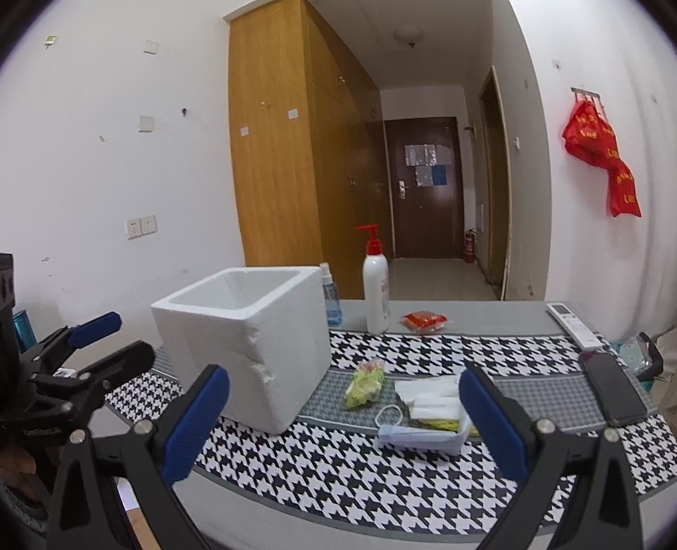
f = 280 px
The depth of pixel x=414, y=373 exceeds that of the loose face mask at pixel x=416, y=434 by 0.151 metres.
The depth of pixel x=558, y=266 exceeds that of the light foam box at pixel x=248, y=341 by 0.837 metres.
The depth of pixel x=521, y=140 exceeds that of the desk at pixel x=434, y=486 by 1.120 metres.
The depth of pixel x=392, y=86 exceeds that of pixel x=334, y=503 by 3.064 metres.
